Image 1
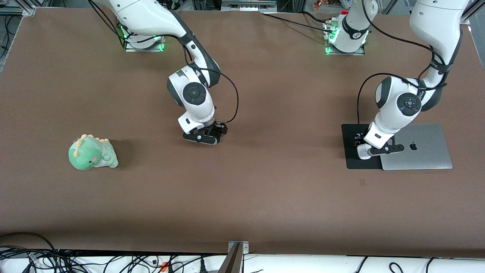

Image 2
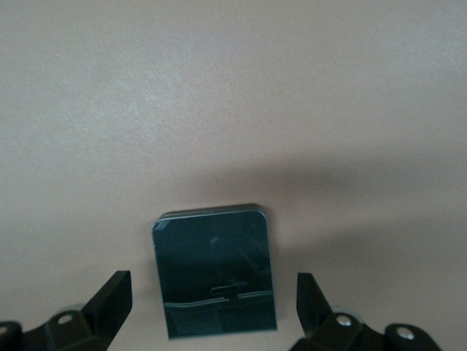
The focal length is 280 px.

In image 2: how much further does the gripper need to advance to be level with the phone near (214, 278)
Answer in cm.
1.3 cm.
